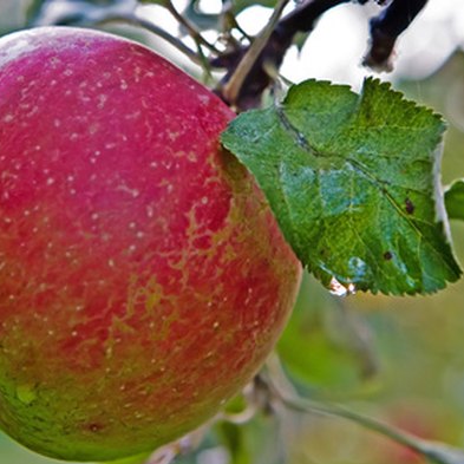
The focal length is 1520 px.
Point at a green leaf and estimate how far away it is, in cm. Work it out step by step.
Position in the image: (353, 185)
Opposite edges: (282, 103), (443, 285)
Span in pixels = sqrt((443 - 282)^2 + (285 - 103)^2) = 243 px
Physical span ≈ 4.2 cm
Depth = focal length * physical span / span in pixels = 1520 * 4.2 / 243 = 26.3 cm
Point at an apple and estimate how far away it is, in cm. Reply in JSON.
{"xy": [79, 247], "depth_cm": 26.6}
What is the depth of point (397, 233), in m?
0.26
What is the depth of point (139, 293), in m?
0.27
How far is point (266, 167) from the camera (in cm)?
26.4
